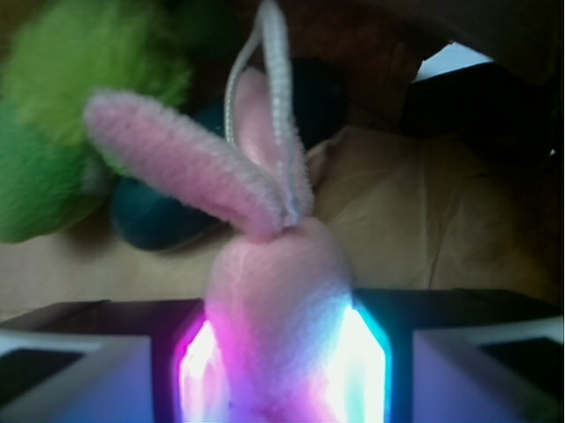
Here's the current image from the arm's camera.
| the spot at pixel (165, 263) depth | 79 mm. |
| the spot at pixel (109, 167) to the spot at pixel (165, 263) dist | 29 mm. |
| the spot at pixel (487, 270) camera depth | 71 mm. |
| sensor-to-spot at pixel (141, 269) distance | 79 mm. |
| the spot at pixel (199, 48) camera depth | 66 mm. |
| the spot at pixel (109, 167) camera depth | 66 mm. |
